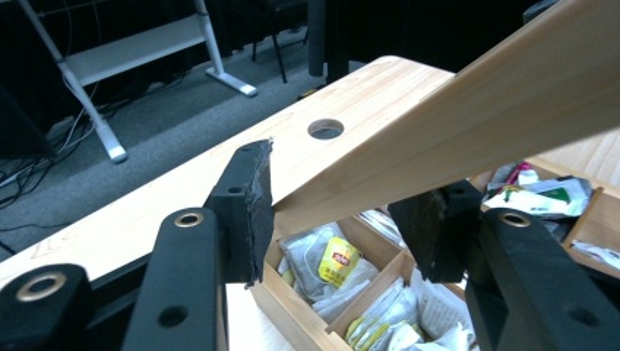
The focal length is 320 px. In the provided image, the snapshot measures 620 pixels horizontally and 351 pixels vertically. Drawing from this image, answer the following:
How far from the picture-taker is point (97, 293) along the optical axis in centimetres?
6.4

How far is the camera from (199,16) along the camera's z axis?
1.78 meters

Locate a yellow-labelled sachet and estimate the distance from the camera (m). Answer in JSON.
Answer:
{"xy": [337, 259], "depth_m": 0.227}

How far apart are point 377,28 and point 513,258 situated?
1432 millimetres

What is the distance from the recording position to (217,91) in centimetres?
193.1

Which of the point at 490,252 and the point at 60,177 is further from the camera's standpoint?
the point at 60,177

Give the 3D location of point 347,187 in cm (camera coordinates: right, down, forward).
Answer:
(1.0, 0.3, 8.5)

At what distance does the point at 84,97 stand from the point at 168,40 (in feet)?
1.74

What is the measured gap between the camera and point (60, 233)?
1.107ft

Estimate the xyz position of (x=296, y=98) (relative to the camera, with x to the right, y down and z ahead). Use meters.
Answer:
(-0.078, -0.433, 1.785)

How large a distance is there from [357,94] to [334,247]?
0.33 m

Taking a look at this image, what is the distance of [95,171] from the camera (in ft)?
4.78

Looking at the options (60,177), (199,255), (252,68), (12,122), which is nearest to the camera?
(199,255)

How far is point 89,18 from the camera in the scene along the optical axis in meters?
1.59

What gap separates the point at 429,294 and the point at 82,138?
1.95m

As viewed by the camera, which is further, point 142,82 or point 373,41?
point 142,82

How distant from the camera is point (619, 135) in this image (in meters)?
0.38

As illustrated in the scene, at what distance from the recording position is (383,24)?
4.252 ft
